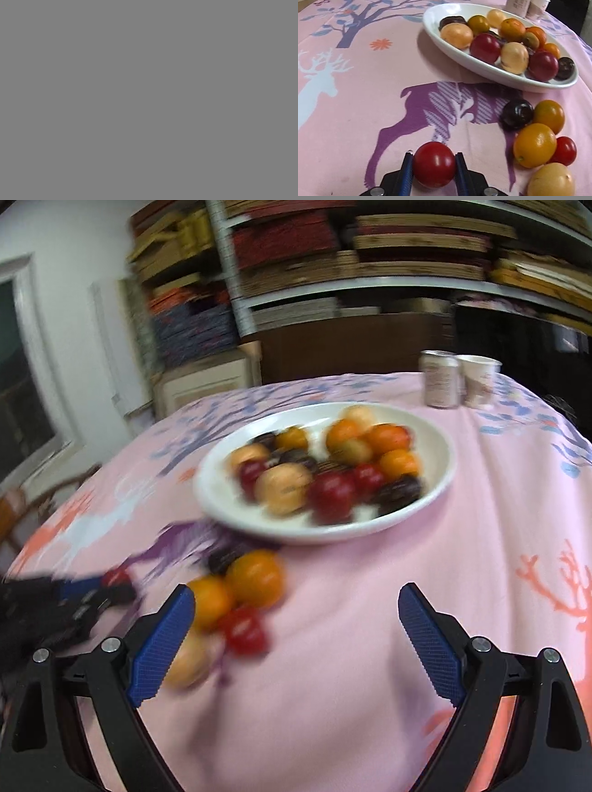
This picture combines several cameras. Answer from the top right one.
| greater camera distance (the small red fruit @ [564, 151], the white oval plate @ [494, 73]) | The white oval plate. |
| grip width for the round red fruit @ [434, 173] | 2.7 cm. |
| dist the pale yellow fruit @ [551, 186] to the drink can @ [518, 0] | 47.4 cm. |
